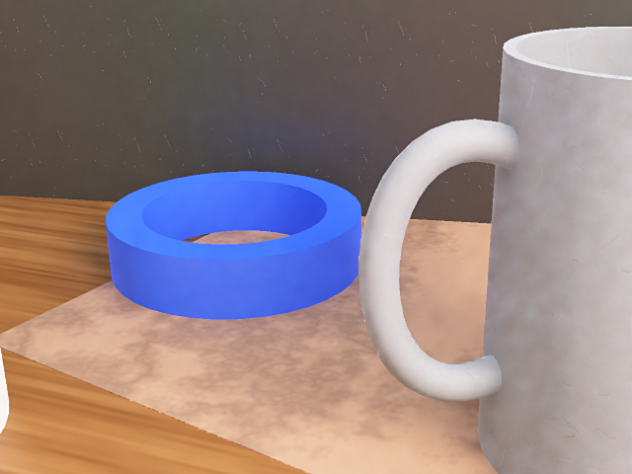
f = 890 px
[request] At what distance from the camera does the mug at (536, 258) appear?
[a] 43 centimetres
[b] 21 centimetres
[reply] [b] 21 centimetres
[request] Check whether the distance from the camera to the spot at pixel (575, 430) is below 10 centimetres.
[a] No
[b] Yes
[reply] [a] No
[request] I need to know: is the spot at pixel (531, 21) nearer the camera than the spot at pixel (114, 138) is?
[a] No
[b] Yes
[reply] [b] Yes
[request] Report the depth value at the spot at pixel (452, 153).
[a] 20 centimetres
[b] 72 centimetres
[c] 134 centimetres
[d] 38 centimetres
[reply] [a] 20 centimetres
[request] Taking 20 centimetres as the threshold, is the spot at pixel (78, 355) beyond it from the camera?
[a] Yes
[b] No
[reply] [a] Yes
